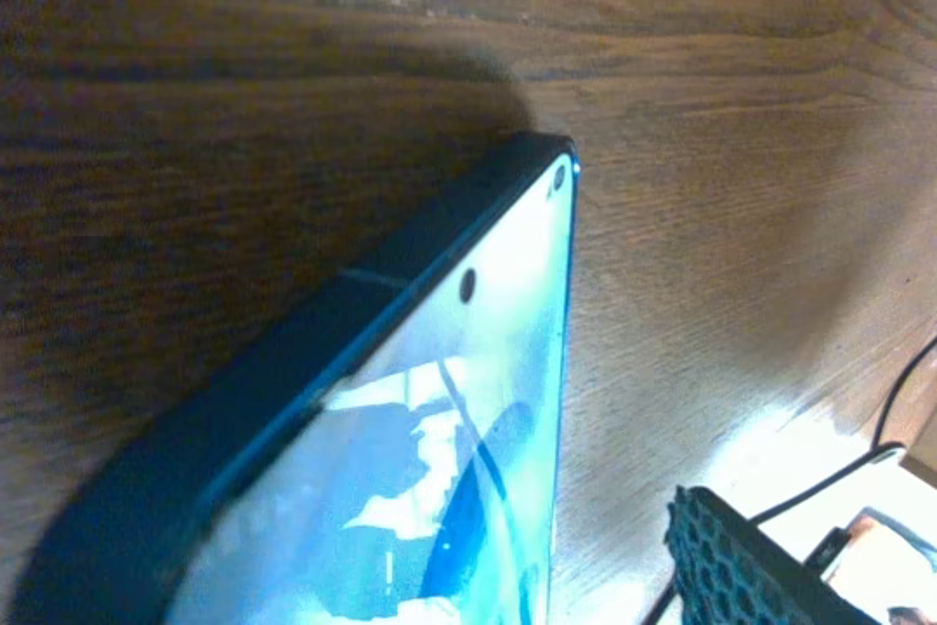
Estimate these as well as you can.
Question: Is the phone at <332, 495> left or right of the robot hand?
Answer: left

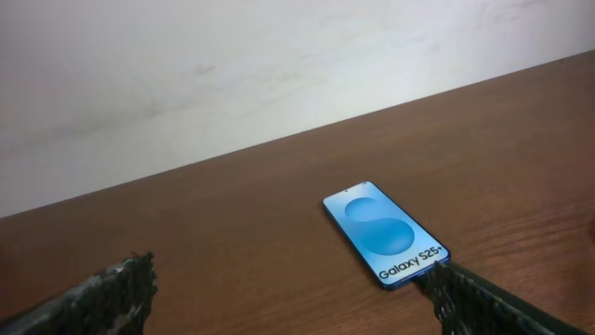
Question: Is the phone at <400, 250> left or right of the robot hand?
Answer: right

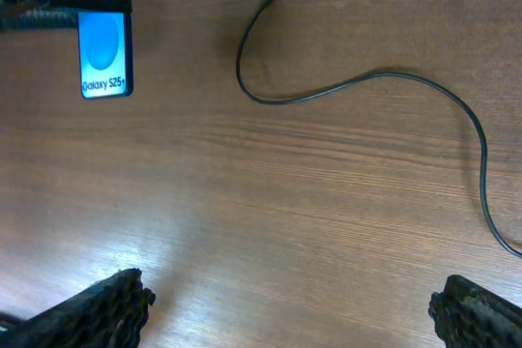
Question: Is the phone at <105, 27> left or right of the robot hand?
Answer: left

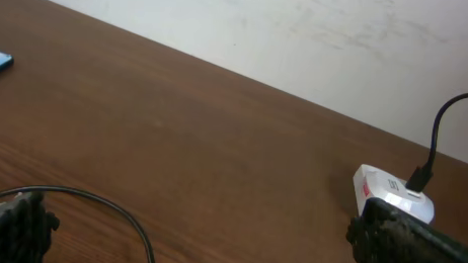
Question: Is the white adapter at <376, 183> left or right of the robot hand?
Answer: right

